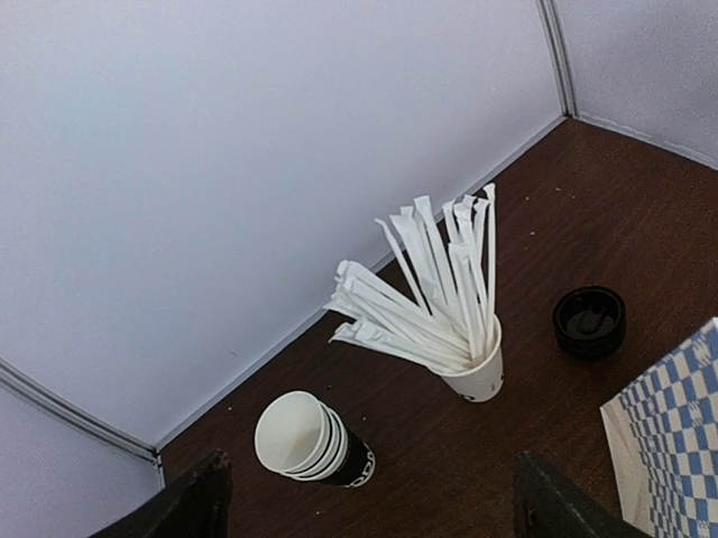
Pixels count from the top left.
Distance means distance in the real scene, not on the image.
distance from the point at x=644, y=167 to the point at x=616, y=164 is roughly 2.1 inches
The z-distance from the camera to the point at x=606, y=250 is 18.6 inches.
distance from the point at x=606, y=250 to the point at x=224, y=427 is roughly 26.5 inches
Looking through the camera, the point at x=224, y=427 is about 23.1 inches away.
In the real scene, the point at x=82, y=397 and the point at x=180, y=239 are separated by 14.3 inches, point to point.
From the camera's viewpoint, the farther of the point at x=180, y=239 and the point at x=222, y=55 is the point at x=180, y=239.
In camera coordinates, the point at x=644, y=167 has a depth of 20.6 inches.
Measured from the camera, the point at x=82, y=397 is 20.7 inches away.
